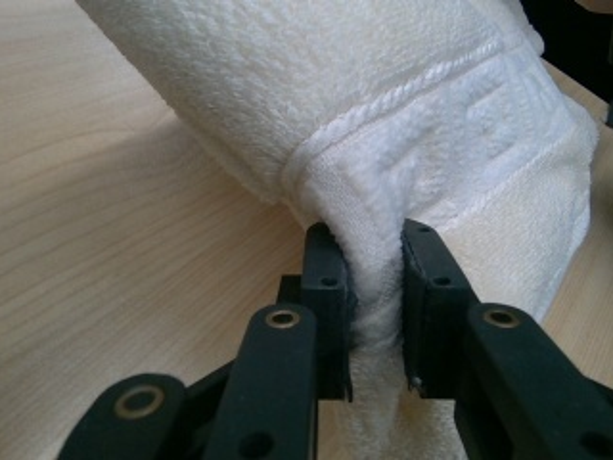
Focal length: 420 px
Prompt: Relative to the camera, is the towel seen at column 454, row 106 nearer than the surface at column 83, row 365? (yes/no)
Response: yes

